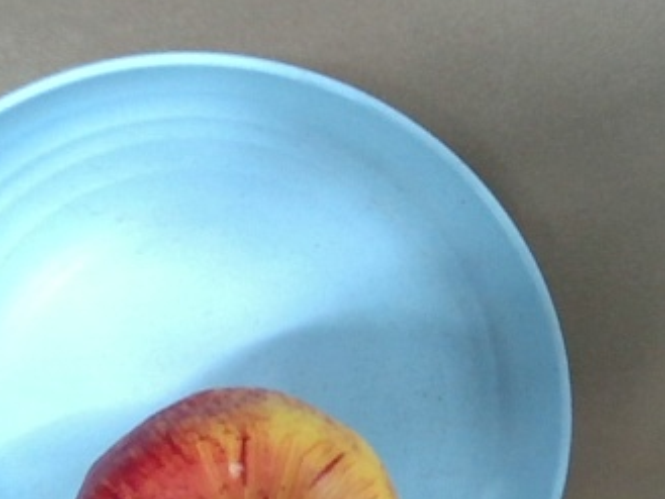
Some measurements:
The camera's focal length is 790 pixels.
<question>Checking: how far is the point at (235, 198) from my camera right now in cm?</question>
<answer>21.3 centimetres</answer>
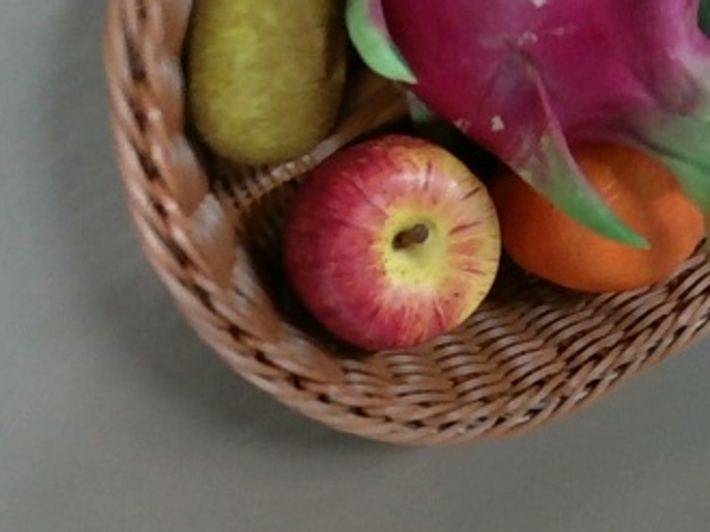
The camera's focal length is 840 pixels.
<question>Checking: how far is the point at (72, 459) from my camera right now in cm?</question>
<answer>31.4 centimetres</answer>
